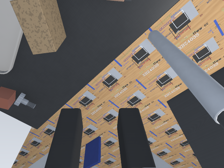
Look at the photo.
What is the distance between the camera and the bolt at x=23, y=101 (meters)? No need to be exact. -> ~0.40 meters
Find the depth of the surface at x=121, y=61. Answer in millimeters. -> ~1255 millimeters
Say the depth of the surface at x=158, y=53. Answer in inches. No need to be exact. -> ~48 inches
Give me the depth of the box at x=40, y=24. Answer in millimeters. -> ~223 millimeters
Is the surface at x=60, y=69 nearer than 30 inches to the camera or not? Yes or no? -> yes
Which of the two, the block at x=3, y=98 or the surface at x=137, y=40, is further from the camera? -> the surface at x=137, y=40
